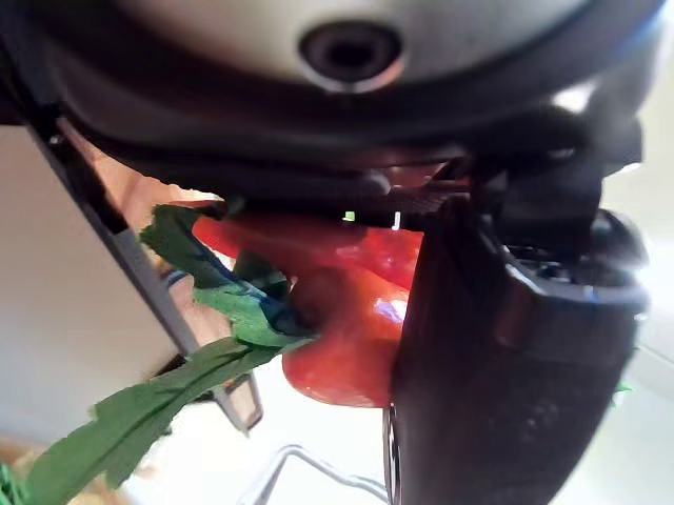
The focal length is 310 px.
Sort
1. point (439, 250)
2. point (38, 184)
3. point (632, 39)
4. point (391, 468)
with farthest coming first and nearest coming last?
point (38, 184)
point (391, 468)
point (439, 250)
point (632, 39)

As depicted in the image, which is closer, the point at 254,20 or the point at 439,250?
the point at 254,20

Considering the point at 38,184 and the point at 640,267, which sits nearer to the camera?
the point at 640,267

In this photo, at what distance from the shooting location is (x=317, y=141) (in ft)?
0.161

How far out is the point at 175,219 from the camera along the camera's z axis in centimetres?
8.8

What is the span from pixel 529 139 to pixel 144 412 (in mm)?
110

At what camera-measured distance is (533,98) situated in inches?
1.68

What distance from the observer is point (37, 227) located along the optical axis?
0.224 meters

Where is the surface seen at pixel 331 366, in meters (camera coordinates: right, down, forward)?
(-0.005, 0.026, 0.086)

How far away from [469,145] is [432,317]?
0.102ft

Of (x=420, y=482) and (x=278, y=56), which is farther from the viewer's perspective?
(x=420, y=482)

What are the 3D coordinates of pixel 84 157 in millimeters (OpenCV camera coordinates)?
(-131, -56, 155)

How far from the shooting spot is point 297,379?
88 millimetres

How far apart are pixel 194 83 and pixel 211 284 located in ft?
0.183

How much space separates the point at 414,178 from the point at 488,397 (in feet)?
0.135

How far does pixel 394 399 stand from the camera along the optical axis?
0.261 ft

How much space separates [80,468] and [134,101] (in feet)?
0.307

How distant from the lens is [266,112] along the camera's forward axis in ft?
0.149

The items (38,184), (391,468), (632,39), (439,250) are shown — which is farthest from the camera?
(38,184)

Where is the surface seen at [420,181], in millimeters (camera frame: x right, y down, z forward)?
(14, -18, 62)

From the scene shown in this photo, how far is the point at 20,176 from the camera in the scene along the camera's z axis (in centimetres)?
18.3

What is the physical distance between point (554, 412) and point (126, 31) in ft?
0.265

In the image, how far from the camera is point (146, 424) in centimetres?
8.6
